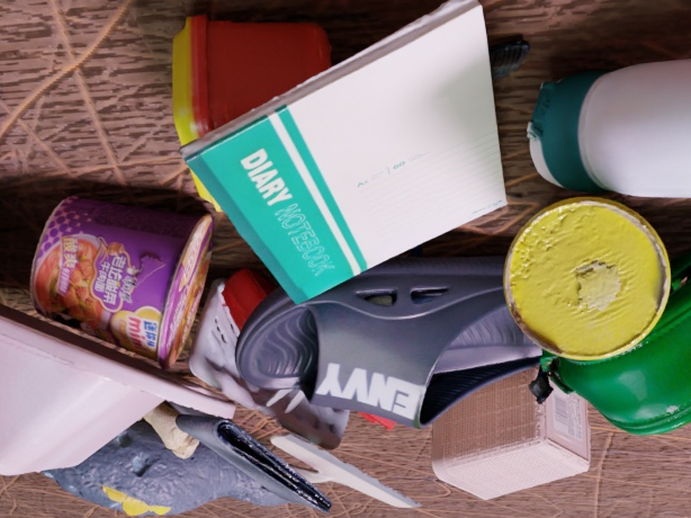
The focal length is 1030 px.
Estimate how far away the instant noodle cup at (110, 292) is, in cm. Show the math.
Edge pixels: (37, 245), (202, 296)
Real span across the view ≈ 11.7 cm
Span in pixels = √((202 - 37)² + (296 - 245)²) = 173 px
Distance from the camera = focal length · real span / span in pixels = 1030 · 11.7 / 173 = 69.7 cm
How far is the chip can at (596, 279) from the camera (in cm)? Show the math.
Edge pixels: (502, 279), (670, 279)
Real span across the view ≈ 8.9 cm
Span in pixels = 670 - 502 = 168 px
Distance from the camera = focal length · real span / span in pixels = 1030 · 8.9 / 168 = 54.6 cm
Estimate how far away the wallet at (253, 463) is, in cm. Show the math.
Edge pixels: (189, 414), (328, 511)
Real span across the view ≈ 13.6 cm
Span in pixels = √((328 - 189)² + (511 - 414)²) = 169 px
Distance from the camera = focal length · real span / span in pixels = 1030 · 13.6 / 169 = 82.9 cm
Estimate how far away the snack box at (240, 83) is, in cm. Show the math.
Edge pixels: (173, 115), (326, 33)
Real span across the view ≈ 9.1 cm
Span in pixels = √((326 - 173)² + (115 - 33)²) = 174 px
Distance from the camera = focal length · real span / span in pixels = 1030 · 9.1 / 174 = 53.9 cm
